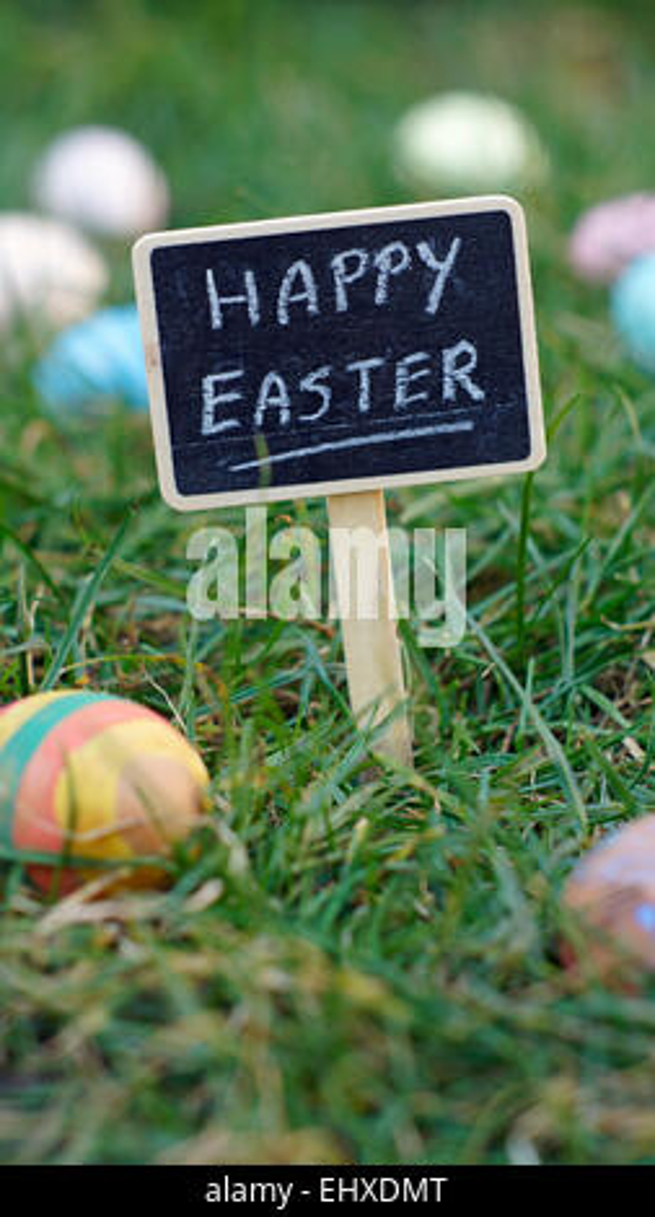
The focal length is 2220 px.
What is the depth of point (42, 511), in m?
0.591
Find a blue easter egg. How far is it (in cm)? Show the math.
Position in the image: (94, 363)
Endpoints: (42, 397), (138, 335)
Size in the image = √((138 - 42)² + (397 - 335)²) = 114 px
Actual size ≈ 3.5 cm
Depth = focal length · actual size / size in the image = 2220 · 3.5 / 114 = 68.2 cm
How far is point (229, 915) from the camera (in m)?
0.438
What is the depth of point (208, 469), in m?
0.478
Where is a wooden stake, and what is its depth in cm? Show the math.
Position in the image: (376, 625)
Endpoints: (350, 495), (392, 757)
Size in the image = √((392 - 350)² + (757 - 495)²) = 265 px
Actual size ≈ 5.8 cm
Depth = focal length · actual size / size in the image = 2220 · 5.8 / 265 = 48.6 cm
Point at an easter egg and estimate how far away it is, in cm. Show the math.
Position in the image: (467, 146)
Endpoints: (394, 138), (544, 154)
Size in the image = √((544 - 394)² + (154 - 138)²) = 151 px
Actual size ≈ 5.7 cm
Depth = focal length · actual size / size in the image = 2220 · 5.7 / 151 = 83.8 cm
